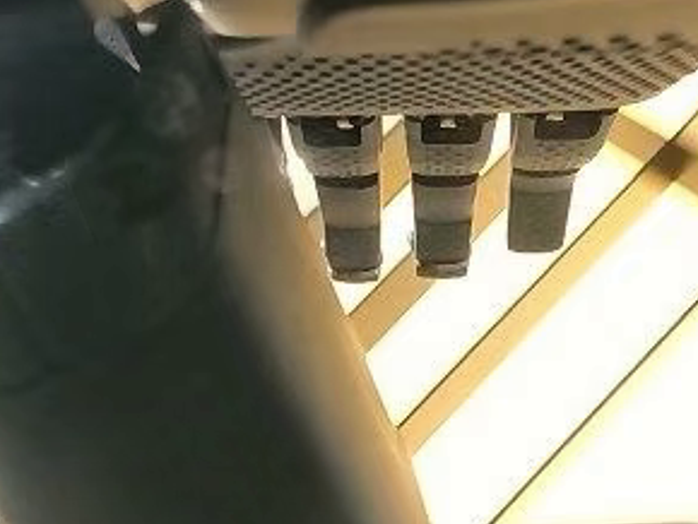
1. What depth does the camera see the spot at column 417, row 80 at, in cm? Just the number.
8.2
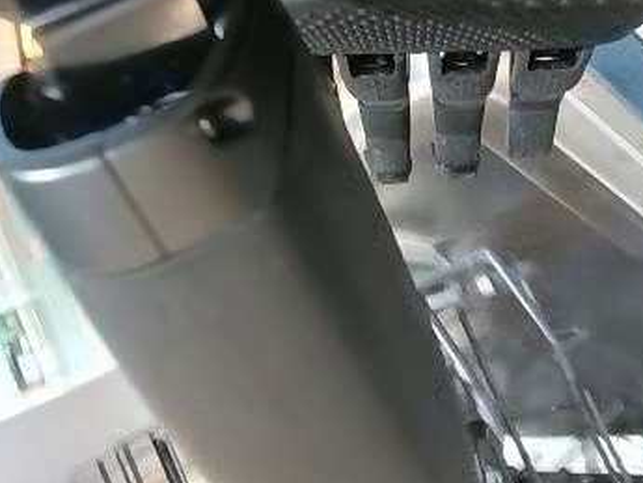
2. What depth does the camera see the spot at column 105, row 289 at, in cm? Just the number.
5.8
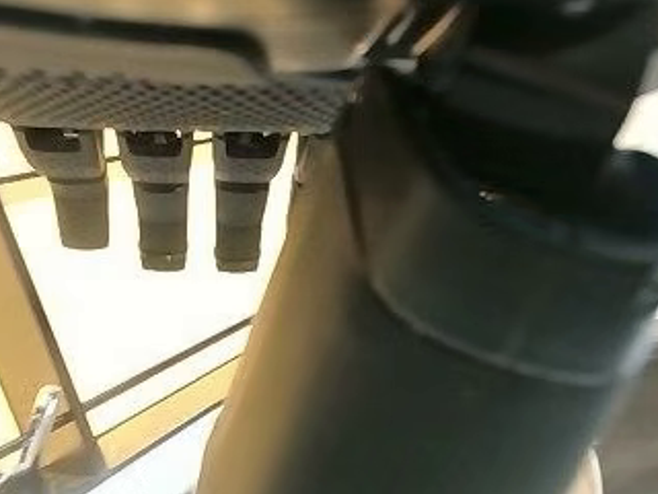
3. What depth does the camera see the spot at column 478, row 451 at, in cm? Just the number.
6.4
